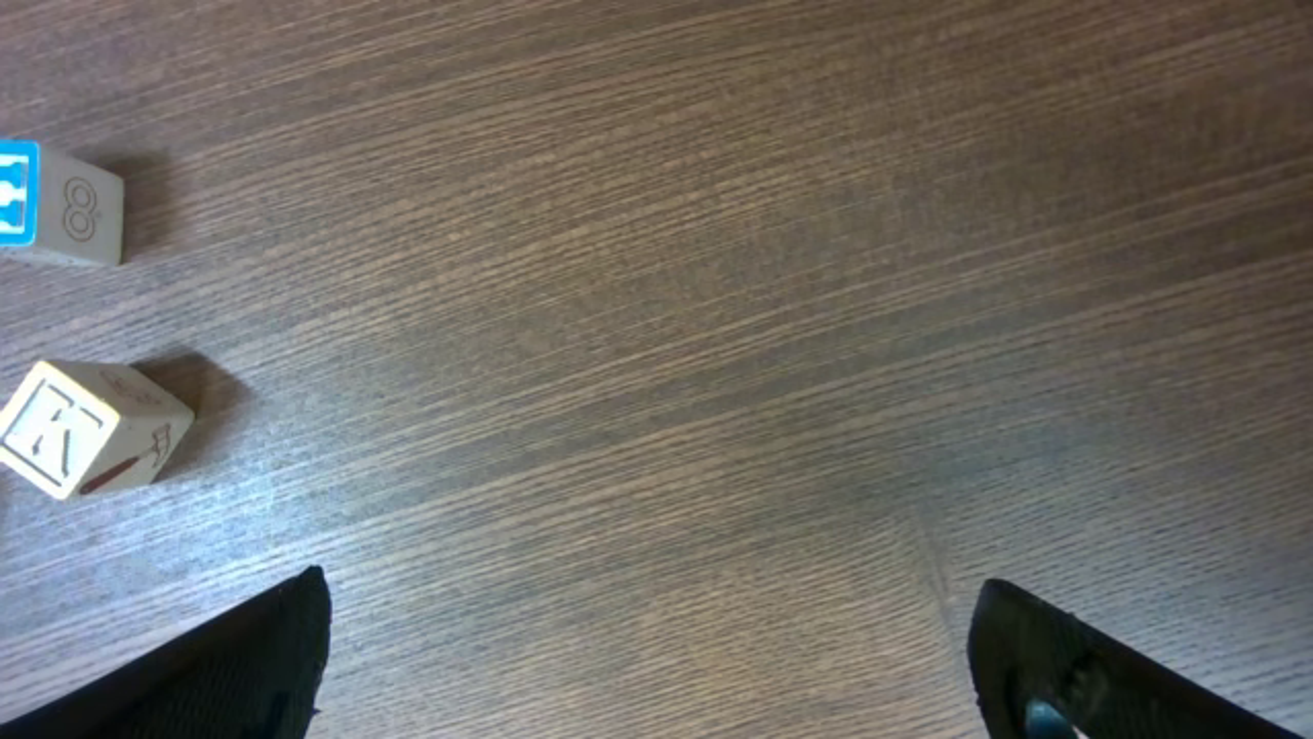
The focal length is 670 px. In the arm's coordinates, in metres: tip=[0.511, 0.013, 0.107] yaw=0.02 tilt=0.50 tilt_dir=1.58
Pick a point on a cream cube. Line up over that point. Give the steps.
Cream cube: pixel (93, 423)
Spot straight below the gripper: (650, 504)
Error right in the image: about -0.156 m
Error up in the image: about 0.024 m
Image right, in the arm's axes = (cos(yaw), sin(yaw)) = (cos(0.02), sin(0.02)) = (1.000, 0.020)
Image up, in the arm's axes = (-sin(yaw), cos(yaw)) = (-0.020, 1.000)
Move = error right * image right + error up * image up = -0.156 * (1.000, 0.020) + 0.024 * (-0.020, 1.000) = (-0.156, 0.021) m
Goal = tip + move = (0.511, 0.013) + (-0.156, 0.021) = (0.355, 0.034) m
Distance to move = sqrt((-0.156)^2 + 0.021^2) = 0.157 m
Lined up before moving (within 0.02 m)? 0.157 >= 0.02, so no
